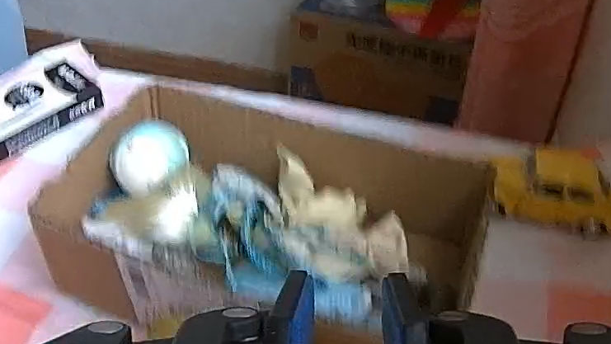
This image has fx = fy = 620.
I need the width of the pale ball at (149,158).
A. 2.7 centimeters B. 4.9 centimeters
B.

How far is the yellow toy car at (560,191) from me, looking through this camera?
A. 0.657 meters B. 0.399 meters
B.

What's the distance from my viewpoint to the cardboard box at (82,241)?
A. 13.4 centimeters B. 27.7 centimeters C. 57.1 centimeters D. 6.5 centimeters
B.

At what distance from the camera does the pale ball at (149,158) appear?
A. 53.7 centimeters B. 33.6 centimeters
B.

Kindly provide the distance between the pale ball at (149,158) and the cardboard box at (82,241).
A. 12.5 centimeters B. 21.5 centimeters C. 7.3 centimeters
C.

